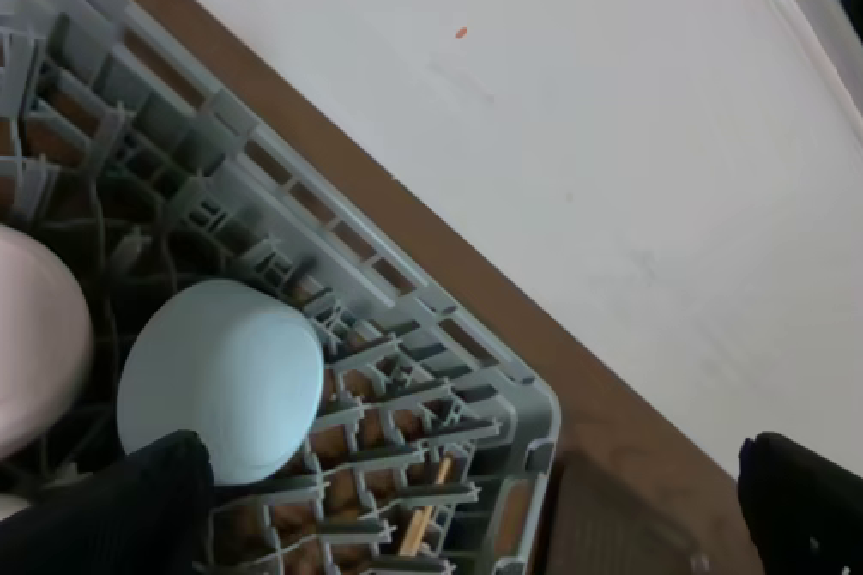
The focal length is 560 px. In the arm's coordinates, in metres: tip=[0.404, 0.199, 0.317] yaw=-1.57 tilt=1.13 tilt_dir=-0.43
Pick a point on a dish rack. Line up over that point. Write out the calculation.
Dish rack: pixel (91, 145)
Where the gripper would land: (78, 534)
Gap right in the image ≈ -0.064 m, after correcting for the viewing angle (in raw pixels, the point is right of the landing spot)
Gap up in the image ≈ 0.213 m
Image right, in the arm's axes = (cos(yaw), sin(yaw)) = (cos(-1.57), sin(-1.57)) = (0.001, -1.000)
Image up, in the arm's axes = (-sin(yaw), cos(yaw)) = (1.000, 0.001)
Move = gap right × image right + gap up × image up = -0.064 × (0.001, -1.000) + 0.213 × (1.000, 0.001) = (0.213, 0.064) m
New position = tip + move = (0.404, 0.199) + (0.213, 0.064) = (0.617, 0.263) m
Distance to move = √(0.213² + 0.064²) = 0.222 m
Lined up already (within 0.02 m)? 0.222 ≥ 0.02, so no
